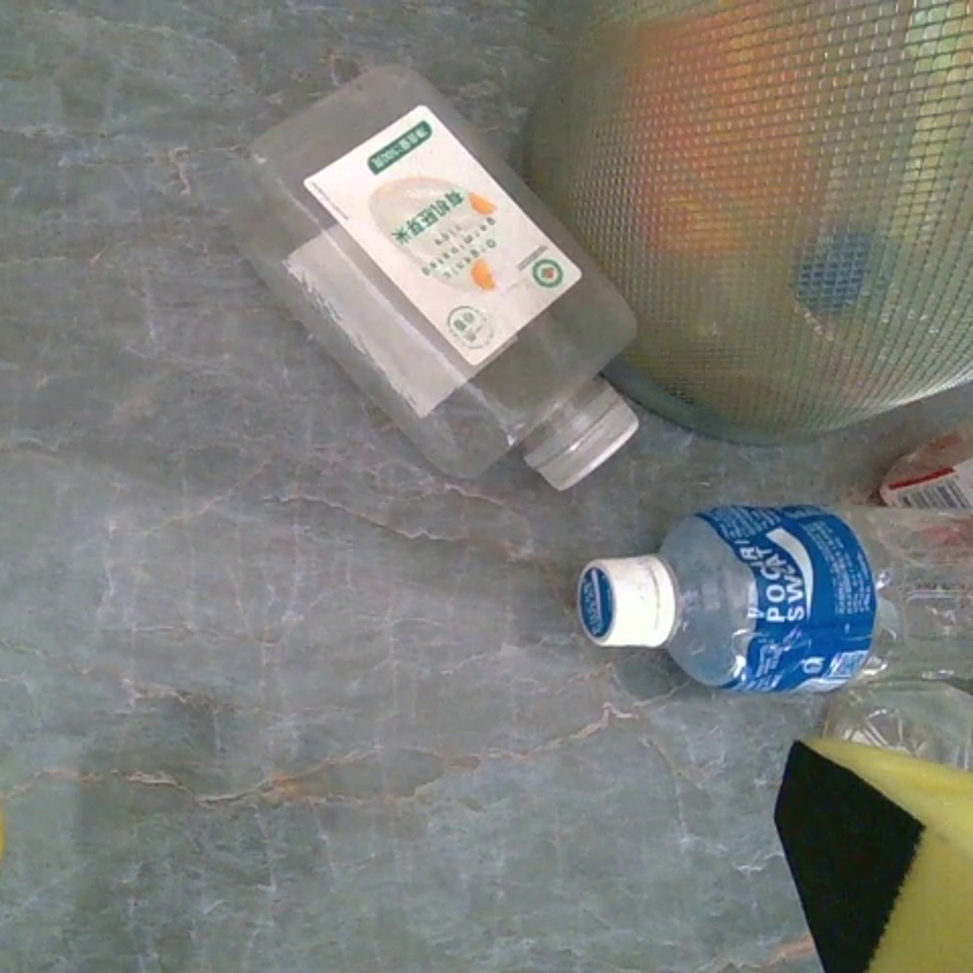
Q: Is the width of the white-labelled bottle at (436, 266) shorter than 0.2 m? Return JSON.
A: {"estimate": true}
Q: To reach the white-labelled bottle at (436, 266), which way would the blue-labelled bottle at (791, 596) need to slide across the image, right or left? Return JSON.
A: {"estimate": "left"}
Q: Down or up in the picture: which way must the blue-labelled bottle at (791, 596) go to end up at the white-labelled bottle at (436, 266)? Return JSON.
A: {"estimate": "up"}
